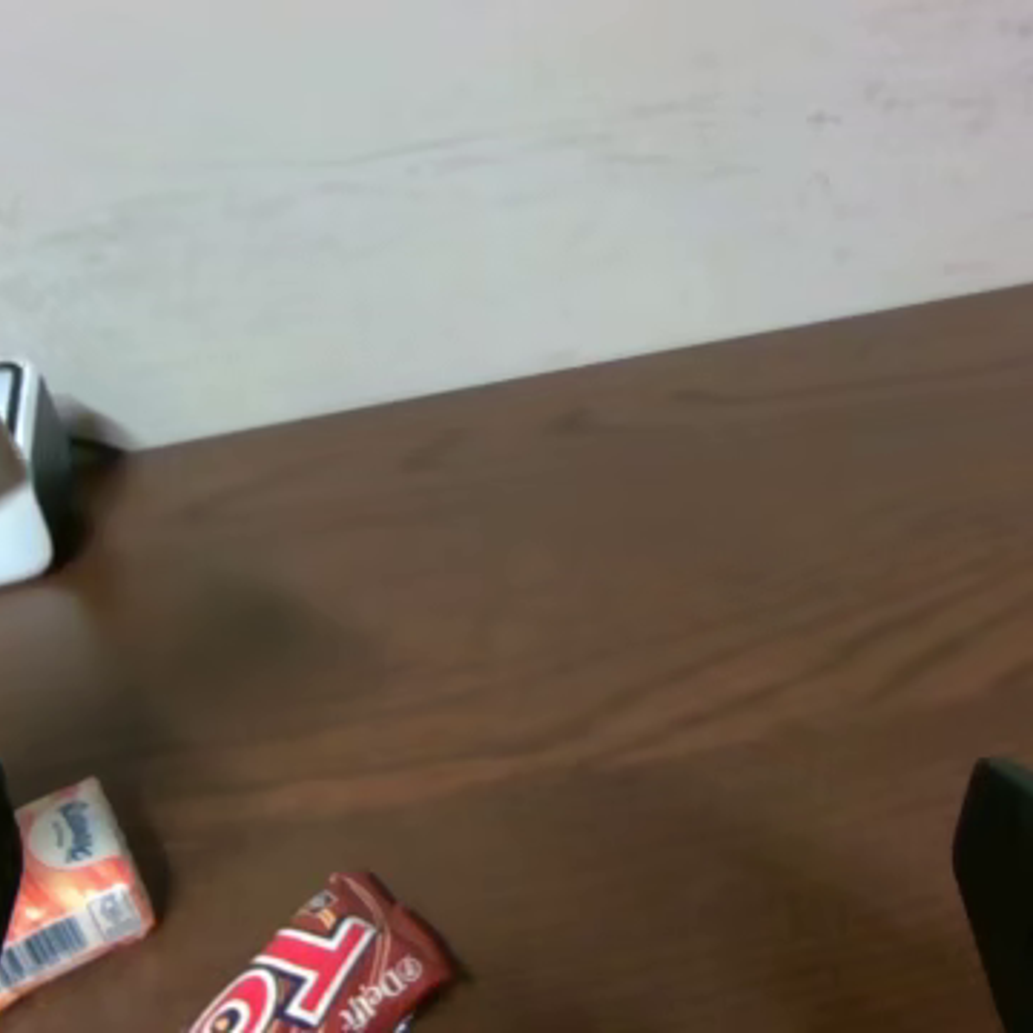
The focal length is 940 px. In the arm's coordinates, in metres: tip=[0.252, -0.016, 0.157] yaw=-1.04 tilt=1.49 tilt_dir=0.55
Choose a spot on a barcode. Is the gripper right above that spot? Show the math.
Barcode: at (55, 945)
Spot straight below the gripper: below the picture
Error right in the picture ≈ -0.151 m
Error up in the picture ≈ 0.106 m
Picture right, in the arm's axes = (cos(yaw), sin(yaw)) = (cos(-1.04), sin(-1.04)) = (0.506, -0.862)
Picture up, in the arm's axes = (-sin(yaw), cos(yaw)) = (0.862, 0.506)
Move = error right × picture right + error up × picture up = -0.151 × (0.506, -0.862) + 0.106 × (0.862, 0.506) = (0.015, 0.184) m
Target = tip + move = (0.252, -0.016) + (0.015, 0.184) = (0.267, 0.168) m
Length of the move = √(0.015² + 0.184²) = 0.185 m
Lined up (within 0.02 m)? 0.185 ≥ 0.02, so no
